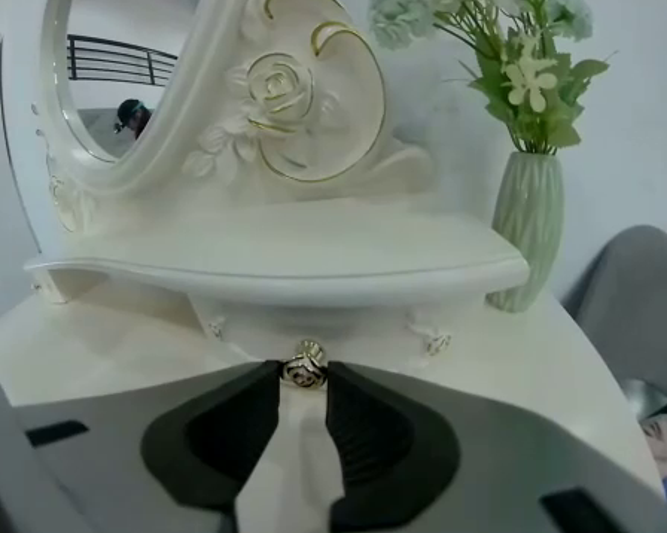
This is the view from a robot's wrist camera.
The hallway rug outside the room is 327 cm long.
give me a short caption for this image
Gripper at a white vanity's knob
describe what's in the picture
A dark two-fingered gripper is at a small ornate knob on a white vanity with a carved mirror frame, with a pale green vase of flowers to the right and a grey chair beside it.
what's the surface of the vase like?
It has wavy vertical ridges running along it.
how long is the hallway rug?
The hallway rug is 327 cm long.
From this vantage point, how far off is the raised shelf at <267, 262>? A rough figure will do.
0.09 m
